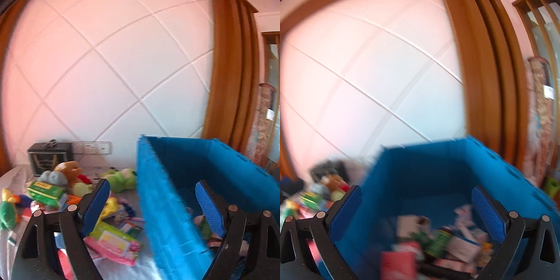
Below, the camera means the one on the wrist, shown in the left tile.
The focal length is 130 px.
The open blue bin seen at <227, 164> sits 49.1 cm from the camera.
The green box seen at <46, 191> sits 33.3 cm from the camera.
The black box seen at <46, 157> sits 58.7 cm from the camera.
